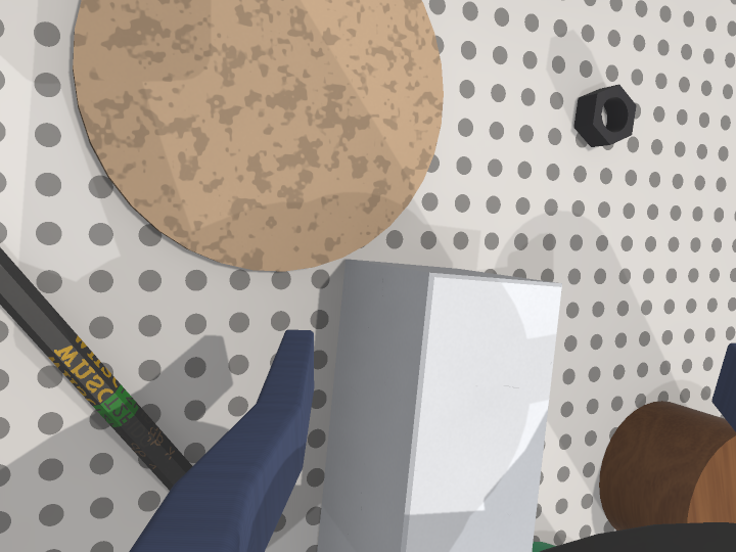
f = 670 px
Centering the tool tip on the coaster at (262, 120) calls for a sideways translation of 56 millimeters to the left.
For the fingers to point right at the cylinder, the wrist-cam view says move down.
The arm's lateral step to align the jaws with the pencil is 91 millimeters to the left.
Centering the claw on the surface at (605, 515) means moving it 51 millimeters to the right and 97 millimeters down.
